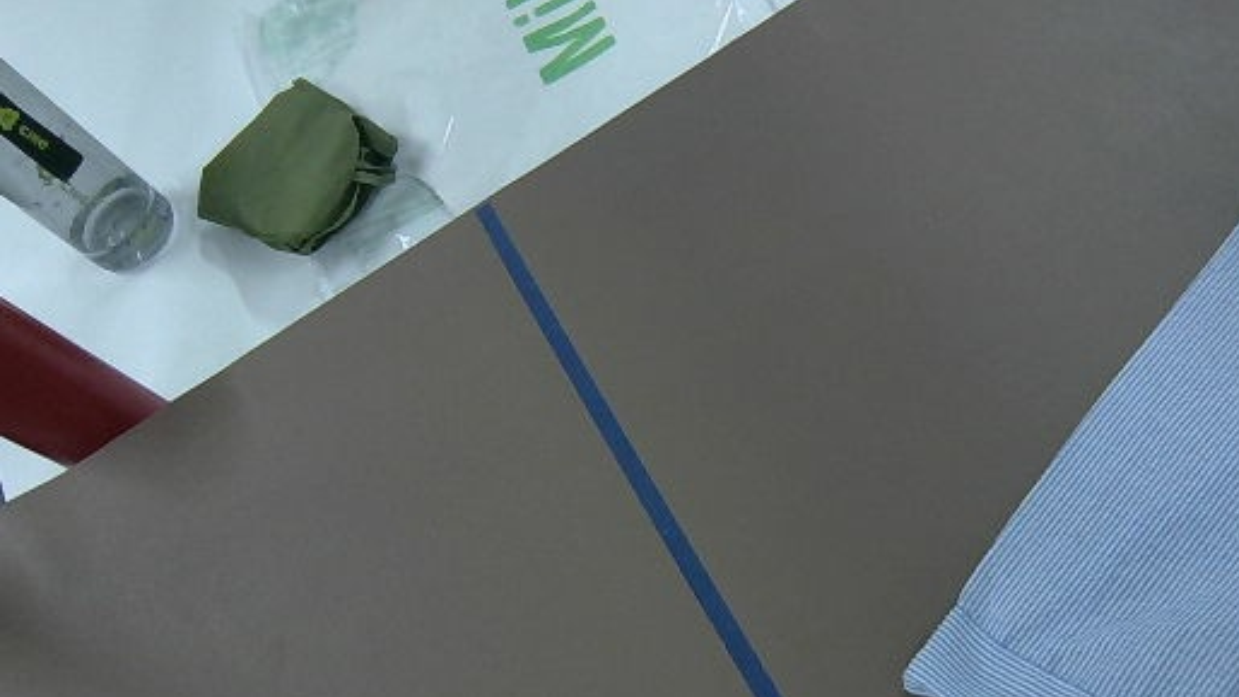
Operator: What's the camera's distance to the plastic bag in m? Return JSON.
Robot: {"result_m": 0.820}
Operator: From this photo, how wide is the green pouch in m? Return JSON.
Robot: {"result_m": 0.111}
